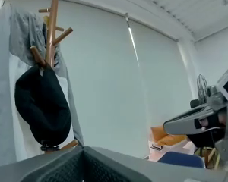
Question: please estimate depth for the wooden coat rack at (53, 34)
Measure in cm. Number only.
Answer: 36.4

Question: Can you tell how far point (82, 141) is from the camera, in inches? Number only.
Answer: 21.8

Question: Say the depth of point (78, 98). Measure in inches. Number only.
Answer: 40.3

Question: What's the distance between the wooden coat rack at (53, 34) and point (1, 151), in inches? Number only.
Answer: 16.2

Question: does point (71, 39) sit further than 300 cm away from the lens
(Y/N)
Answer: N

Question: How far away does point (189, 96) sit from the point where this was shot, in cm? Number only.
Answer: 273.5

